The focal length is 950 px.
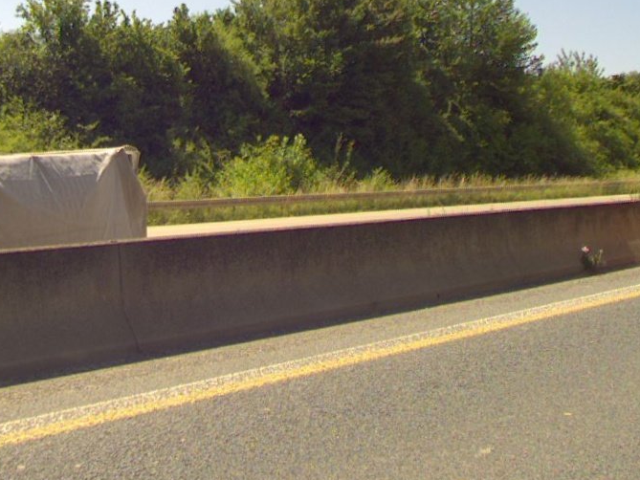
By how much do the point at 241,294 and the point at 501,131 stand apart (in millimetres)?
52850

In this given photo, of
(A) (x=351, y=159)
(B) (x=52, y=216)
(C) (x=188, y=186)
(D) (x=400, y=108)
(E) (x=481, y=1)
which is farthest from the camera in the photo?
(E) (x=481, y=1)

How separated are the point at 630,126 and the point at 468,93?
17.2 m

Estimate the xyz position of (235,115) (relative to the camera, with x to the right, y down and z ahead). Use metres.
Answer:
(-3.93, -5.58, 44.22)

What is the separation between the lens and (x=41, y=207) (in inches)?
372

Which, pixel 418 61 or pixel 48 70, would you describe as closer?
pixel 48 70

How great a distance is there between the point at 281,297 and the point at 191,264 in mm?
1068

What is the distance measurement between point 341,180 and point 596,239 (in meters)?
32.8

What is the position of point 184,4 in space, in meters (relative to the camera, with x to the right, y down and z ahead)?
(-6.38, -10.77, 44.28)

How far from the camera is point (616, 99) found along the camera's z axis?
3119 inches

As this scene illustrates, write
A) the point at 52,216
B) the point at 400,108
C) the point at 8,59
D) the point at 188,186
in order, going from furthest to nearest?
the point at 400,108 → the point at 8,59 → the point at 188,186 → the point at 52,216

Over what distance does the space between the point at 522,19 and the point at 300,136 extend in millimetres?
24585

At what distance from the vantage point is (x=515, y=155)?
5960 centimetres

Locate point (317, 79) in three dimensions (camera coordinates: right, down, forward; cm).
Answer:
(-19, -768, 4783)

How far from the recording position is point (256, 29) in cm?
5163

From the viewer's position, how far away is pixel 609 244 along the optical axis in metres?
13.9

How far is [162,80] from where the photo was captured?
134ft

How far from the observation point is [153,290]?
24.3ft

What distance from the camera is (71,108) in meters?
36.5

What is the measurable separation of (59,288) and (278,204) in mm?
29762

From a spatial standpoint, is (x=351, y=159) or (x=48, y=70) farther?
(x=351, y=159)

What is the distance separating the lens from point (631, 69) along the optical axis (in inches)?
3369

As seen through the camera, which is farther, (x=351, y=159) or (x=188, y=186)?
(x=351, y=159)
